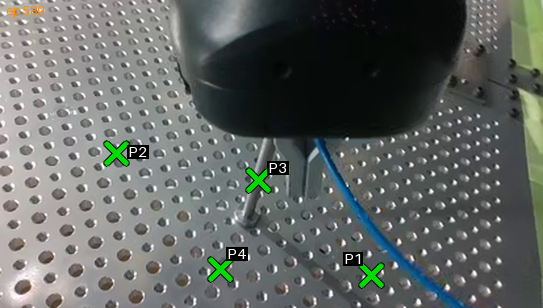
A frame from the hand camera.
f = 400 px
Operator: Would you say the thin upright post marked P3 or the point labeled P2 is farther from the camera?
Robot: Measured from the camera, the farther of the thin upright post marked P3 and the point labeled P2 is the point labeled P2.
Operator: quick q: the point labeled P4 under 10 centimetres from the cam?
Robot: no
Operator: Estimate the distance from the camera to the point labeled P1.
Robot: In camera coordinates, the point labeled P1 has a depth of 27.8 centimetres.
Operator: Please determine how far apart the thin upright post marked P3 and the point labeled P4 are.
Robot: The distance from the thin upright post marked P3 to the point labeled P4 is 6.5 centimetres.
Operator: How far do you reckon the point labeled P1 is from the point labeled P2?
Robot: distance from the point labeled P1 to the point labeled P2 is roughly 20.4 centimetres
